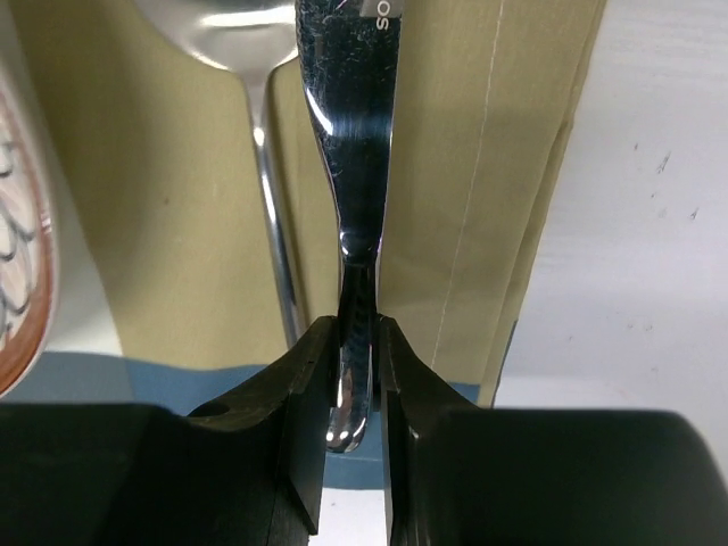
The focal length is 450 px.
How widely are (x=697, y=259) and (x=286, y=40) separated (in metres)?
0.149

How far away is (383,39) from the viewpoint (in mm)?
100

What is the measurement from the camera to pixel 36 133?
0.128 m

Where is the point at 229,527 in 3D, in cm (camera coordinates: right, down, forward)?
(-1.6, 2.9, 5.0)

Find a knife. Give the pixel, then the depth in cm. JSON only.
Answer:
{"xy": [347, 114], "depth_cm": 10.6}

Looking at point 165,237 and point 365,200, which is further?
point 165,237

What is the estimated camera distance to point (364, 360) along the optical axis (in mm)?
139

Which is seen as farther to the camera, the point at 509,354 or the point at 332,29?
the point at 509,354

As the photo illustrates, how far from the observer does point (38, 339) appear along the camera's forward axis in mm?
123

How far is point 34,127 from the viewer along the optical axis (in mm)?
126

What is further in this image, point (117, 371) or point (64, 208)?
point (117, 371)

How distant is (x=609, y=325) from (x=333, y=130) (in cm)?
12.7

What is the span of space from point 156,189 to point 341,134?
6.6 cm

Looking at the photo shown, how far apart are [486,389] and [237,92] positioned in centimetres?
14.4

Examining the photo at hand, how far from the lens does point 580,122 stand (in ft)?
0.411

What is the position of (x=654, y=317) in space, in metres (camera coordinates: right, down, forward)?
(0.104, 0.018, 0.164)

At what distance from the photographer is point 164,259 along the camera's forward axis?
151 mm

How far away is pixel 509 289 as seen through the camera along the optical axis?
15.7cm
